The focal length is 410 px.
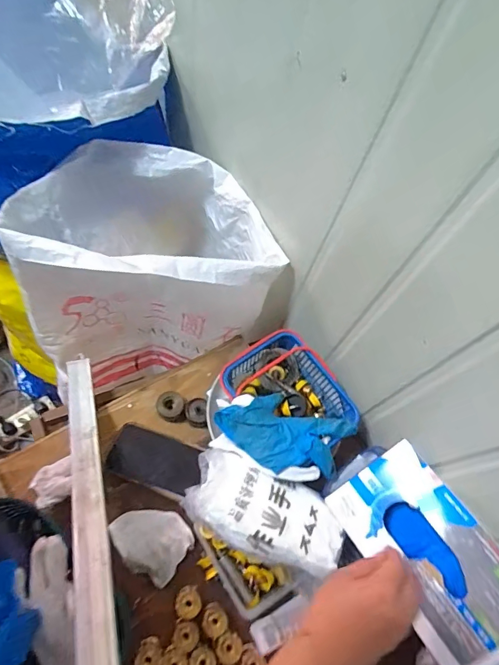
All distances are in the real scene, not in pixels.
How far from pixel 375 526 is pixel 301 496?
0.091m

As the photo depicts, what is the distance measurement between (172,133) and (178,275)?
16.83 inches

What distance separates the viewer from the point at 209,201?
0.718m

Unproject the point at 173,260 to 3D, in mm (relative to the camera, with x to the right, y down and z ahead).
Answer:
(-98, -90, 537)

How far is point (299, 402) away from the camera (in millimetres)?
579

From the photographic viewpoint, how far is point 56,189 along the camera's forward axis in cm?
61.2

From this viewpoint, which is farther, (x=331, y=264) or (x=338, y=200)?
(x=331, y=264)

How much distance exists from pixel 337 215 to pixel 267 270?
126 millimetres

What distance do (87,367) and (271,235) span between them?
34.6cm

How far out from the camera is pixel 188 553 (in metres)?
0.521

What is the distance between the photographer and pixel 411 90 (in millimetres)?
357

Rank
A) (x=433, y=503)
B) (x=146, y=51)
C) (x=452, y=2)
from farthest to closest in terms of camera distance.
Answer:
1. (x=146, y=51)
2. (x=433, y=503)
3. (x=452, y=2)

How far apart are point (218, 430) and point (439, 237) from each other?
1.151 ft

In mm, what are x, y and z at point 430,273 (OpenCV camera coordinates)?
(172, -53, 399)

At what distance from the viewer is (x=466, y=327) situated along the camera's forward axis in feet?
1.282

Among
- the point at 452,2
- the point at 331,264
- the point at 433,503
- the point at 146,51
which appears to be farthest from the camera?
the point at 146,51

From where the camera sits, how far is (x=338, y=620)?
30.9cm

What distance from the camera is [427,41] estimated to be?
324 millimetres

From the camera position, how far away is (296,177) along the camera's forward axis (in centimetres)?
62.3

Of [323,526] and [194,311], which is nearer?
[323,526]

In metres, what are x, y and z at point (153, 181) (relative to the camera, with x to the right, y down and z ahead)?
(-0.158, -0.241, 0.686)

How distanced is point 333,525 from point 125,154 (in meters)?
0.618

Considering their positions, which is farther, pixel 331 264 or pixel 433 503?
pixel 331 264
